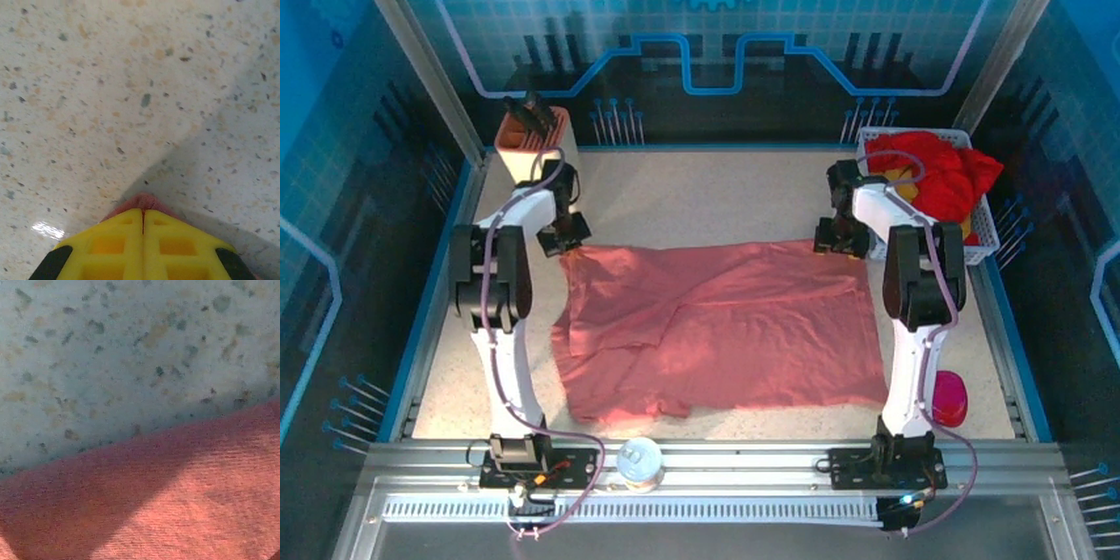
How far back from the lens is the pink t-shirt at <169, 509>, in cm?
It's about 8.2 centimetres away.

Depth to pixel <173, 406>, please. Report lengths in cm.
It's roughly 8.3 centimetres from the lens.

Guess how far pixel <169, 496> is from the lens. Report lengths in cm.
About 8.1 centimetres.

